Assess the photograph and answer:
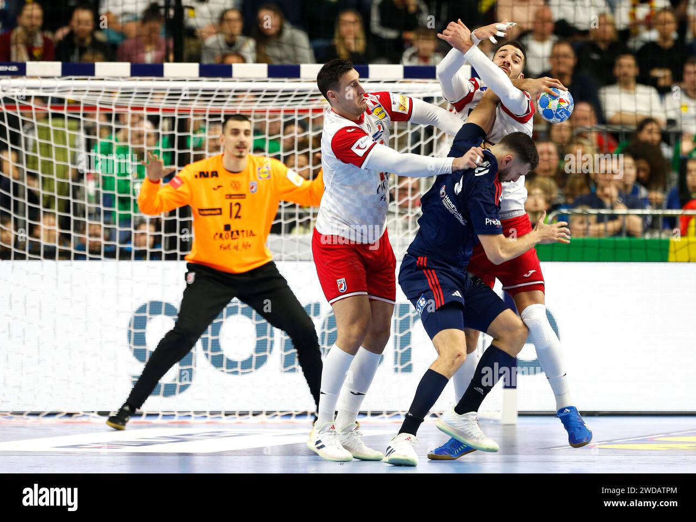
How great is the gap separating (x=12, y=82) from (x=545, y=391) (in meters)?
5.11

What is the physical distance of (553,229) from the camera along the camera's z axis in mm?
4748

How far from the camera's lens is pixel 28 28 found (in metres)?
10.0

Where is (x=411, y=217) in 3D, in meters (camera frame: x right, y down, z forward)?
(0.58, -0.39, 8.17)

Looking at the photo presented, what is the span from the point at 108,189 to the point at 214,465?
4.41 metres

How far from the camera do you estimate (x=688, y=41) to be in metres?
11.1

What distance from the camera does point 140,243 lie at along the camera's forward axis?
819 cm

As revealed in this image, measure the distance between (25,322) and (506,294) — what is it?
401 centimetres

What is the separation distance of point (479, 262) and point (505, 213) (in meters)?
0.32

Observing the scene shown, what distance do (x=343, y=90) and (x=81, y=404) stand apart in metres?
4.05

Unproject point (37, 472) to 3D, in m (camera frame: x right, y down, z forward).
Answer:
(-1.43, 0.98, 4.20)

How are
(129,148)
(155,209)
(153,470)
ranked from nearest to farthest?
(153,470)
(155,209)
(129,148)

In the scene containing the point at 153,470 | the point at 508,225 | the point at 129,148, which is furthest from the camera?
the point at 129,148

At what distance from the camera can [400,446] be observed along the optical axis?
4593mm

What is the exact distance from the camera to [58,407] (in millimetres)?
7661

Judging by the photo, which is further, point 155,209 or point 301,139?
point 301,139

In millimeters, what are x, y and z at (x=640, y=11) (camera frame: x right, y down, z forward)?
(3635, -3103, 11258)

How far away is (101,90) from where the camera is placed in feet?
25.2

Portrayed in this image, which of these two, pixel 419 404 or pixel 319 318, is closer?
pixel 419 404

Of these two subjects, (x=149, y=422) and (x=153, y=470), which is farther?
(x=149, y=422)

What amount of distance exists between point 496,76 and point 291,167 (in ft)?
13.6

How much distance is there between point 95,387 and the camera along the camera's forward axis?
764 cm
